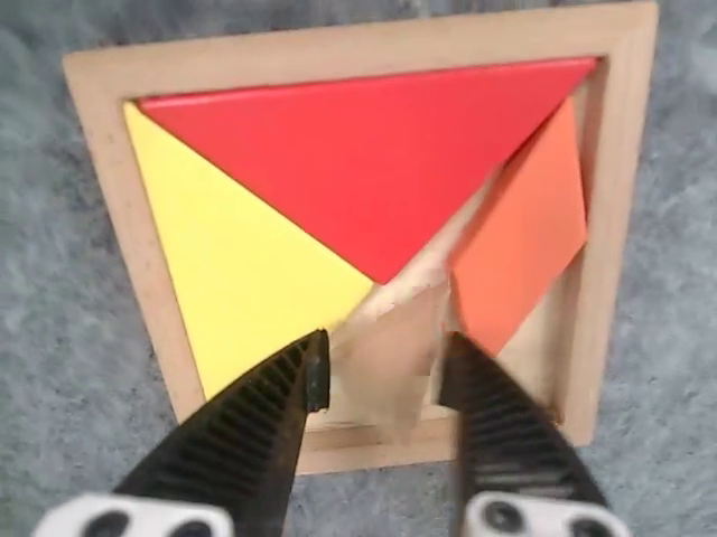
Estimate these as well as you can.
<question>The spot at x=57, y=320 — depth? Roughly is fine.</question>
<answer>around 14cm</answer>
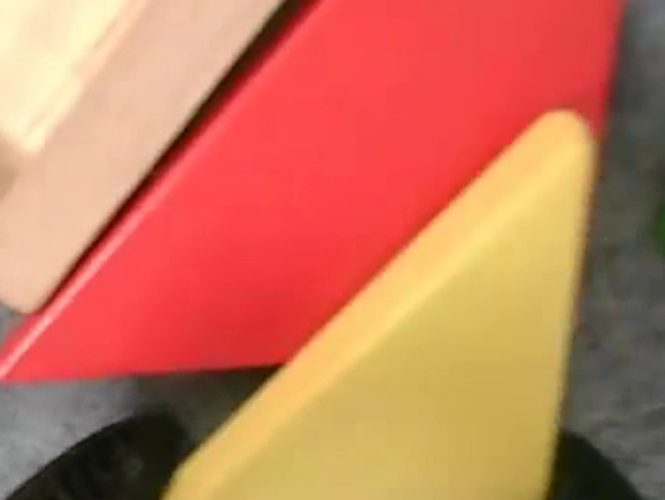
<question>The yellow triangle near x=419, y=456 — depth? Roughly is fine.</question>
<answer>around 10cm</answer>
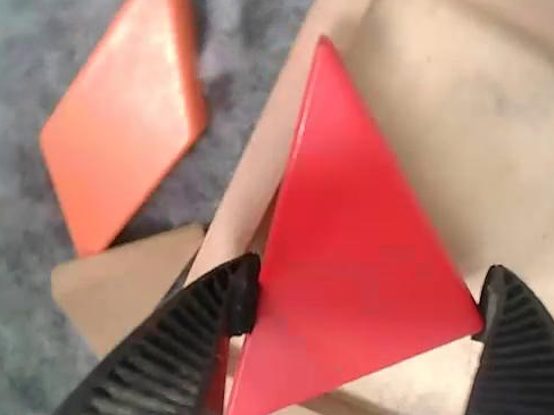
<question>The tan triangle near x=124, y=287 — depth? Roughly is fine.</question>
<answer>around 13cm</answer>
